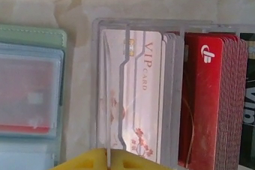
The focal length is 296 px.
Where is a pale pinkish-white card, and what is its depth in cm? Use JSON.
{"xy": [139, 88], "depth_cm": 19.0}
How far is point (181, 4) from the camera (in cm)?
22.9
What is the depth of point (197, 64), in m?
0.179
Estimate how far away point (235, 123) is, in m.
0.175
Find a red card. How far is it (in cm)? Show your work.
Pixel: (204, 97)
Edges: (182, 103), (243, 107)
Span in pixels = √((243 - 182)² + (107 - 103)²) = 61 px
Real span ≈ 3.5 cm
Distance = focal length × real span / span in pixels = 296 × 3.5 / 61 = 17.0 cm
